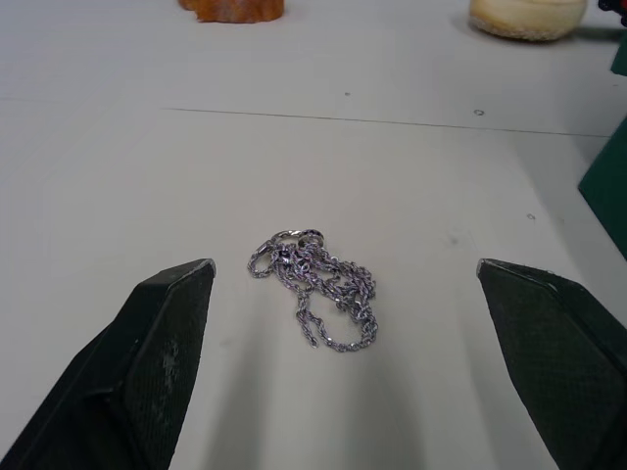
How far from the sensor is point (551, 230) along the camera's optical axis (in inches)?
6.98

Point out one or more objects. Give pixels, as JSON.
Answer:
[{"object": "small heaped chain", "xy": [315, 288]}]

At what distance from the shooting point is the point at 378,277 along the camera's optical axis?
156 millimetres

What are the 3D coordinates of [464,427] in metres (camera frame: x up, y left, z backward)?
(-0.059, -0.046, -0.116)

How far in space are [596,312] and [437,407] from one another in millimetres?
69

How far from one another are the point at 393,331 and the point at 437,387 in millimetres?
23

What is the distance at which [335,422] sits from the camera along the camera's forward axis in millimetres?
116

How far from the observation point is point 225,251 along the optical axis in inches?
6.42

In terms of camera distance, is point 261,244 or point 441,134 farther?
point 441,134

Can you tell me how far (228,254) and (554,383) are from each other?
123mm

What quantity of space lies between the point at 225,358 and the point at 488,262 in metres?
0.088

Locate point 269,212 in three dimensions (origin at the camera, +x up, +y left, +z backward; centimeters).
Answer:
(1.0, 2.1, -18.0)

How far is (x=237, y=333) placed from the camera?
0.137m

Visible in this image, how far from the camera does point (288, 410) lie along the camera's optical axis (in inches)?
4.66

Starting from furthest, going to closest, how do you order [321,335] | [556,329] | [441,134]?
1. [441,134]
2. [321,335]
3. [556,329]

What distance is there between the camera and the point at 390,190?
0.194 meters

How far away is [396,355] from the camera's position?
0.434 feet

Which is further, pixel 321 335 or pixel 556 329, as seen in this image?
pixel 321 335
